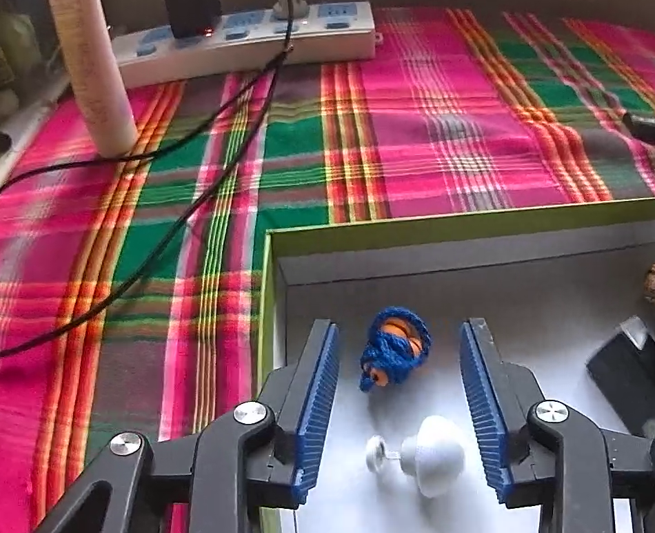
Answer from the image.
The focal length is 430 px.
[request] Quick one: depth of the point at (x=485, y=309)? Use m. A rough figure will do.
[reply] 0.17 m
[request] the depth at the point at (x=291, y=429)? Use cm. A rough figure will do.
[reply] 8 cm
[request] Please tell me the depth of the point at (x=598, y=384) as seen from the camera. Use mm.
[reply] 138 mm
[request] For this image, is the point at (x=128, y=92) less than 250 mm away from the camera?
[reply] no
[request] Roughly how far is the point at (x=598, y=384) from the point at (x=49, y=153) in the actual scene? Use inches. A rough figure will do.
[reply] 15 in
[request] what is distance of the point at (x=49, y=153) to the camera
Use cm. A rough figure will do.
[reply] 27 cm
